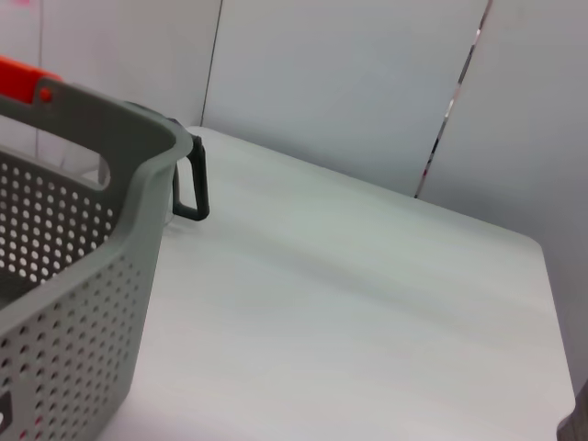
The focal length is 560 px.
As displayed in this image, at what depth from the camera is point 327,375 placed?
0.466 metres

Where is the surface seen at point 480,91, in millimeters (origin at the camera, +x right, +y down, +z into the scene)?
(287, -198, 840)

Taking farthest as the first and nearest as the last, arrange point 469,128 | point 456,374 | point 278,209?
point 469,128
point 278,209
point 456,374

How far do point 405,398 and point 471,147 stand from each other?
522mm

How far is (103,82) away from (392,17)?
0.436 metres

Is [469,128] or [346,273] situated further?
[469,128]

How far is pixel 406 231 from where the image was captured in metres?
0.762

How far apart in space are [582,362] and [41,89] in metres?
0.949

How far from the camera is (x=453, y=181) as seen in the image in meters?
0.901

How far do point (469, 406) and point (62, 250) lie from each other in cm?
34.9

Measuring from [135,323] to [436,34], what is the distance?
67.7 centimetres

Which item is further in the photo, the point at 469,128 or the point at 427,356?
the point at 469,128

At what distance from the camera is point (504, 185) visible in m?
0.883

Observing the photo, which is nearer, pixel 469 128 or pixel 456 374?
pixel 456 374

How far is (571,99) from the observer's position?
2.668 ft

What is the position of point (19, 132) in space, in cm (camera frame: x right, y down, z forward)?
(-26.5, -9.1, 56.0)

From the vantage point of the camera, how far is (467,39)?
0.832m

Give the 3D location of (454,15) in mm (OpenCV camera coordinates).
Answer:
(242, -304, 822)

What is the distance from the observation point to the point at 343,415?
42.9 centimetres

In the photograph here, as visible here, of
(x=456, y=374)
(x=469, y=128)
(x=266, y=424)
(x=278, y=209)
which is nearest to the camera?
(x=266, y=424)

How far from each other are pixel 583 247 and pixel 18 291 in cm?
81.2

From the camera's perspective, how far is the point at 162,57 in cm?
77.1

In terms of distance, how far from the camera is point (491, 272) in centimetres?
70.9
